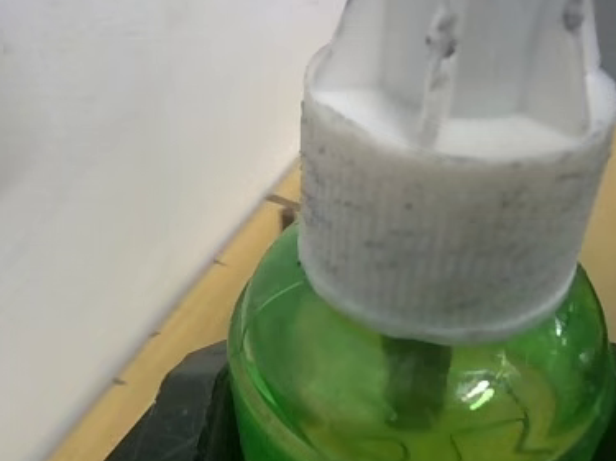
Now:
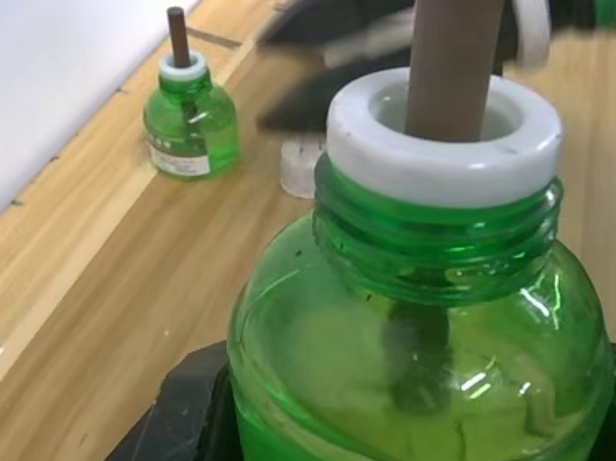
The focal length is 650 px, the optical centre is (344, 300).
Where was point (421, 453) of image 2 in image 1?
moved
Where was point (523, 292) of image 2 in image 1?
moved
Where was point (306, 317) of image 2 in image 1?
moved
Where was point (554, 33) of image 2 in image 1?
moved
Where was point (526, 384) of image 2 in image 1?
moved
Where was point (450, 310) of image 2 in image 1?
moved
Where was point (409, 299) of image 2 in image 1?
moved
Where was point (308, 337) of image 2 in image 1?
moved
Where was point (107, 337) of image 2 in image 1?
out of view
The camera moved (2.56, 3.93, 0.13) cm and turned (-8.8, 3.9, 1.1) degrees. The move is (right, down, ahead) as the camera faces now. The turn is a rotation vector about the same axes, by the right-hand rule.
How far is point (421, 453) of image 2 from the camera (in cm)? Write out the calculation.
Same point in image 1: it moved, so can't triangulate
Estimated depth ≈ 6.5 cm
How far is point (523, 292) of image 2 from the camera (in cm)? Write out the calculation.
Same point in image 1: it moved, so can't triangulate
Estimated depth ≈ 6.4 cm
